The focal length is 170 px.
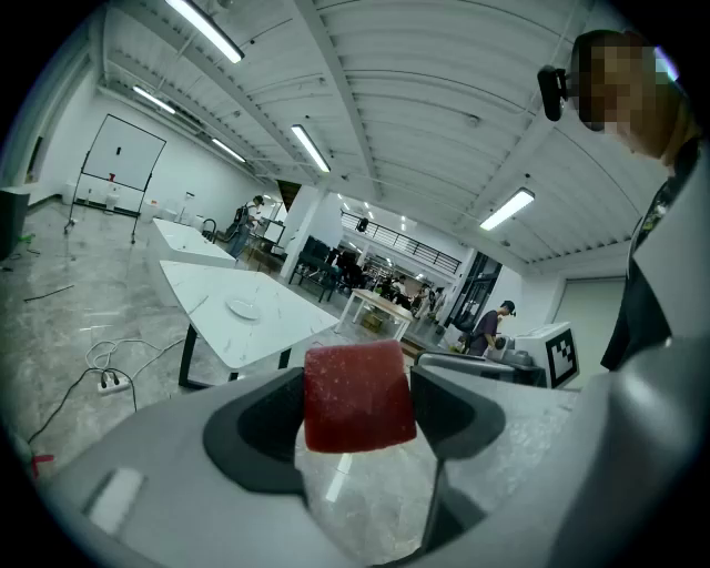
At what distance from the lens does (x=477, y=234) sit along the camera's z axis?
316.9cm

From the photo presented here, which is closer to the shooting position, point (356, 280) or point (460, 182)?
point (460, 182)

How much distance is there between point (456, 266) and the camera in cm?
552.4

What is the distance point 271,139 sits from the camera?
3.031 metres

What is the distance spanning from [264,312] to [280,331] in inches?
5.39

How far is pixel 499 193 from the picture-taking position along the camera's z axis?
1.758 m

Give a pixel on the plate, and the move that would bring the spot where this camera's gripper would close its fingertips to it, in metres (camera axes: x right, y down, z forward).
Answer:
(245,310), offset (-0.435, 0.046, 0.468)

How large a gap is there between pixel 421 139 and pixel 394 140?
0.412 meters

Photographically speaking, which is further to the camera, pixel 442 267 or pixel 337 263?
pixel 442 267

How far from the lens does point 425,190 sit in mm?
2805

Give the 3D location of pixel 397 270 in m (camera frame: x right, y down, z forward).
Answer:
(1.511, -0.523, 5.940)

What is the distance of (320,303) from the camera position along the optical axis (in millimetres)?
3696

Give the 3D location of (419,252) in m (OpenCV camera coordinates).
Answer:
(2.285, -1.153, 5.710)

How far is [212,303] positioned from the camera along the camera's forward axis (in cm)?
49.3

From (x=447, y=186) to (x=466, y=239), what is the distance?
141.5 cm

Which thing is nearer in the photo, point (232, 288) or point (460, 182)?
point (232, 288)

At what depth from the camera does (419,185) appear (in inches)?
108.74

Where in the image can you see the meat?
[357, 397]

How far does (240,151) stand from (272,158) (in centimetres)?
105.2
